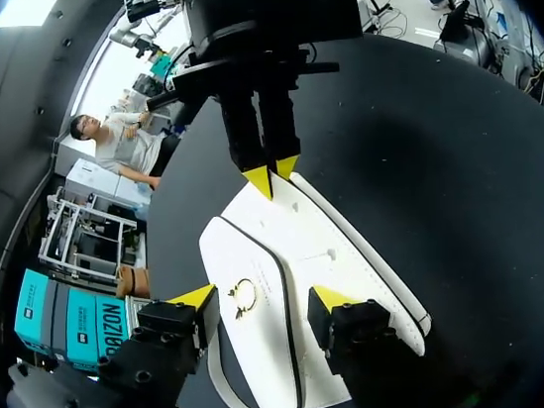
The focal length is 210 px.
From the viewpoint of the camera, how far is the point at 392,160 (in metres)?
0.153

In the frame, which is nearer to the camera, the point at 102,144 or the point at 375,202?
the point at 375,202

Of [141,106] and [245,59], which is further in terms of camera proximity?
[141,106]

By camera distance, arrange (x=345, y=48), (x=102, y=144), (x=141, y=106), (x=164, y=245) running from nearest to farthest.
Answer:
(x=345, y=48)
(x=164, y=245)
(x=102, y=144)
(x=141, y=106)

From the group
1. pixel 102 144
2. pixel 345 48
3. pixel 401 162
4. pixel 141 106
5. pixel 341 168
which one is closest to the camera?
pixel 401 162

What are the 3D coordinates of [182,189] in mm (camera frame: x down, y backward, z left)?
(-36, -461, 208)

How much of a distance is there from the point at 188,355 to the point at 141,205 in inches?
151.05

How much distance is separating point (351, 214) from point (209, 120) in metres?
0.448

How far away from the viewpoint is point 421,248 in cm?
11.8

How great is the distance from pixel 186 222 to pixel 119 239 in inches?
132.37

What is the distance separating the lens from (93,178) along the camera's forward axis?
10.279ft

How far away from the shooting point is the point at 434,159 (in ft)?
0.413

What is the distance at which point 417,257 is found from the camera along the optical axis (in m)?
0.118

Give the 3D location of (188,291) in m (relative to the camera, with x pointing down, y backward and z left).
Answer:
(0.147, -0.311, 0.139)

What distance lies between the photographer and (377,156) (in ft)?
0.539

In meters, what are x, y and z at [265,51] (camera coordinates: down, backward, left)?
(-0.086, -0.095, 0.003)

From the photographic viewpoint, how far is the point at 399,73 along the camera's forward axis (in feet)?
0.531

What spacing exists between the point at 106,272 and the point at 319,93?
3180 mm

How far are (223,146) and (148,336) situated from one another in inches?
13.94

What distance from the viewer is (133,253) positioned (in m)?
3.112

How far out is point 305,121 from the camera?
0.241 m

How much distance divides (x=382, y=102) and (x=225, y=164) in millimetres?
259

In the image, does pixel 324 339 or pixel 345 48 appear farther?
pixel 345 48
